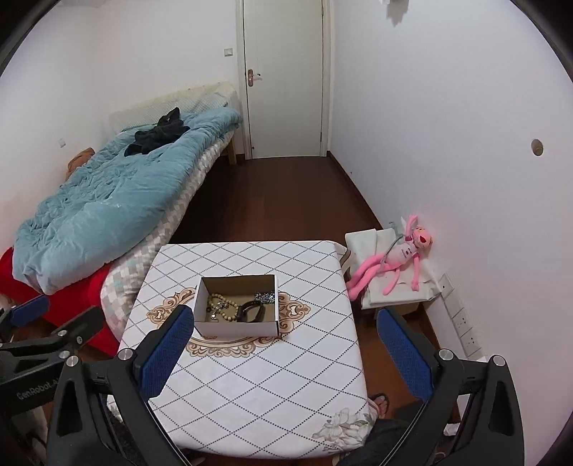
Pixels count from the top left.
Next: depth of the spot at 212,145 minus depth of the spot at 380,395. Use meters.
Answer:
0.75 m
Please tell me the depth of the pink plush toy near 394,258 as seen from the camera. Use meters.
Answer:
0.89 m
The spot at 228,177: less than 1.1 m from camera? Reply YES or NO.
Answer:
NO
